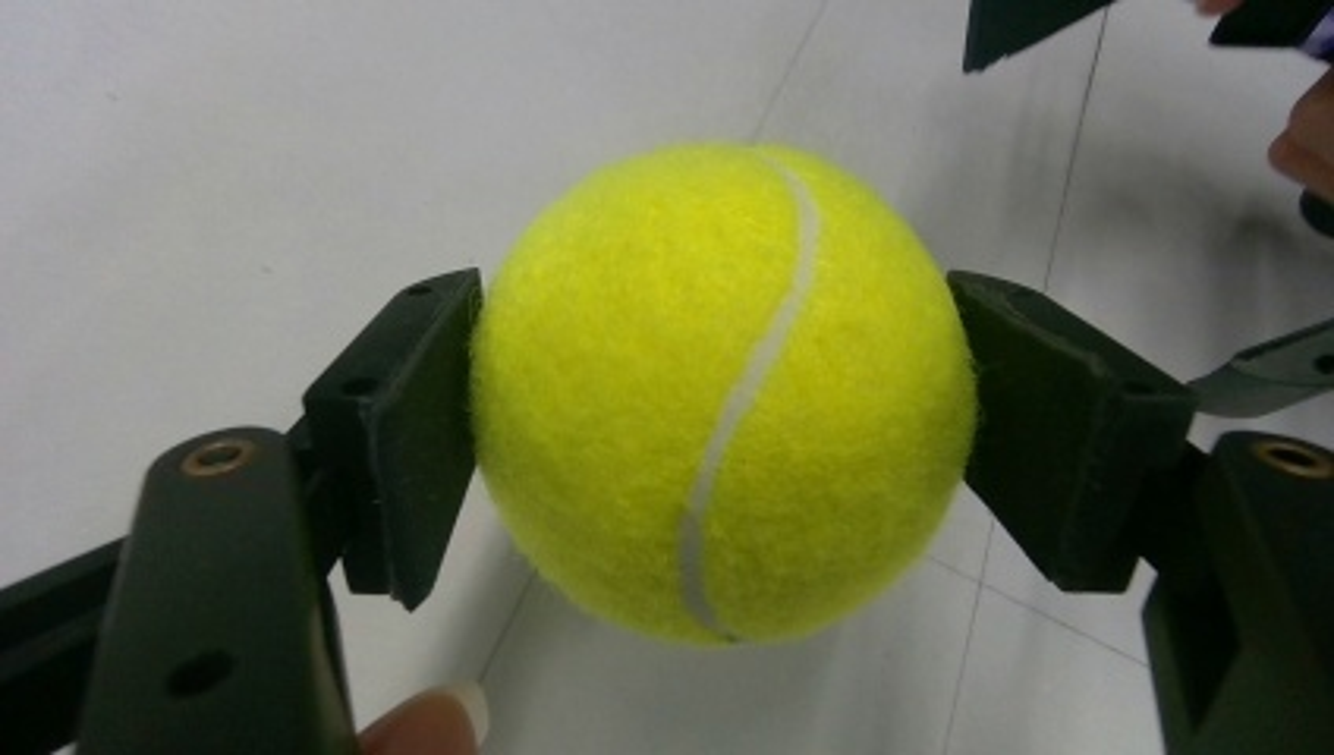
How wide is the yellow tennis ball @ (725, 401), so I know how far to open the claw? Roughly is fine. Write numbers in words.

sixty-eight millimetres

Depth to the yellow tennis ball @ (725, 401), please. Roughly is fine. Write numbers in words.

seventy-eight millimetres

